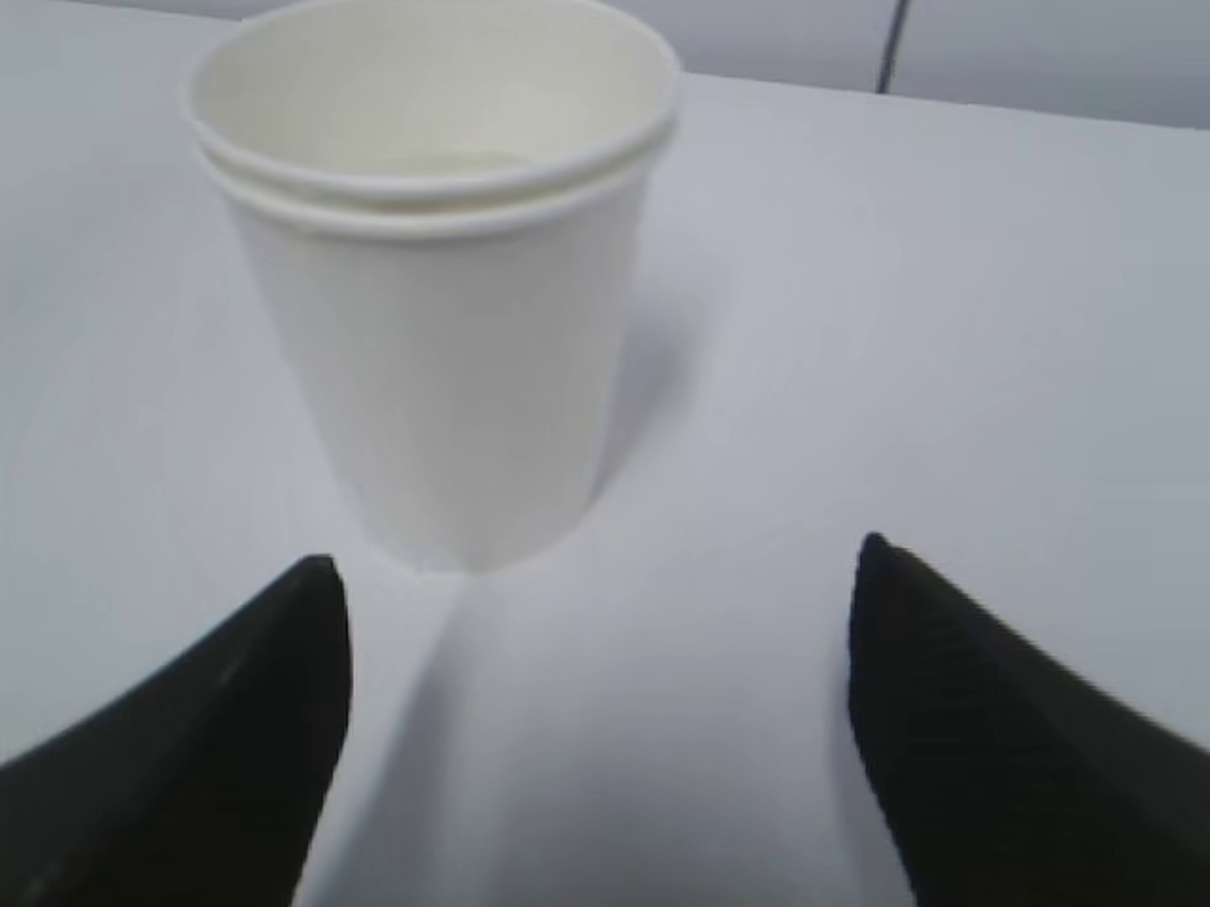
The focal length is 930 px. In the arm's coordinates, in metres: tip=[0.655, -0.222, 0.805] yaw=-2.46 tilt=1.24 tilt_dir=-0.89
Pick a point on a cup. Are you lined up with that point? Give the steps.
Cup: pixel (445, 303)
Spot straight below the gripper: (593, 784)
Offset right in the image: about -0.022 m
Offset up in the image: about 0.037 m
Image right, in the arm's axes = (cos(yaw), sin(yaw)) = (cos(-2.46), sin(-2.46)) = (-0.777, -0.630)
Image up, in the arm's axes = (-sin(yaw), cos(yaw)) = (0.630, -0.777)
Move = offset right * image right + offset up * image up = -0.022 * (-0.777, -0.630) + 0.037 * (0.630, -0.777) = (0.040, -0.015) m
Goal = tip + move = (0.655, -0.222) + (0.040, -0.015) = (0.695, -0.237) m
Distance to move = sqrt(0.040^2 + (-0.015)^2) = 0.043 m
Lined up (within 0.02 m)? 0.043 >= 0.02, so no
